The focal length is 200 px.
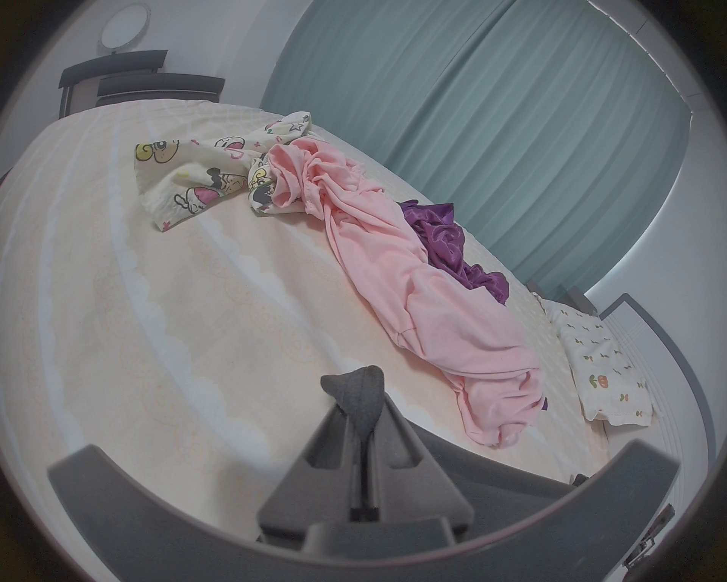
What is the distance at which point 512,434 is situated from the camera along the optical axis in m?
0.120

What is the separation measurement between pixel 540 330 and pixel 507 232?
2.750 feet

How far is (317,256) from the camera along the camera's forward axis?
0.183 meters

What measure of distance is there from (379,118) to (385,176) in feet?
2.483

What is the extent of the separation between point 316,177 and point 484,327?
219 millimetres

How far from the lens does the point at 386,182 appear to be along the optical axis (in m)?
0.631

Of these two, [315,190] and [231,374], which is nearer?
[231,374]

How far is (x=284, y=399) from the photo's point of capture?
0.302 ft

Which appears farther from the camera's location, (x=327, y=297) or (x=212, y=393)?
(x=327, y=297)

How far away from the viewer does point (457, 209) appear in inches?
45.01

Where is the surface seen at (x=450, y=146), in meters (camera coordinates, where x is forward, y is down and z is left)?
(0.983, -0.896, -0.538)

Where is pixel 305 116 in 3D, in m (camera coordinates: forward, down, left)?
(0.250, -0.289, 0.094)

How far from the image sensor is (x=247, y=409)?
0.080 metres

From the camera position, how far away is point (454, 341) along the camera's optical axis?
0.453 feet

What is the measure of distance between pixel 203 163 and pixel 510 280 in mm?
920

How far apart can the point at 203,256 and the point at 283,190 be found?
3.89 inches

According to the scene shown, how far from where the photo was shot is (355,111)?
1.094 m

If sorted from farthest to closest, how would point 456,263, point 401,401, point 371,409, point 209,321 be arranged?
point 456,263
point 401,401
point 209,321
point 371,409

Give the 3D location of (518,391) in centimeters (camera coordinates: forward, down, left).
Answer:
(12.5, 8.3, -12.9)

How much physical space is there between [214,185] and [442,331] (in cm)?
24.4

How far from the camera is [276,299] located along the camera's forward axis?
5.12 inches

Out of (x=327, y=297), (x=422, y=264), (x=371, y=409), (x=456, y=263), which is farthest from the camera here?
(x=456, y=263)
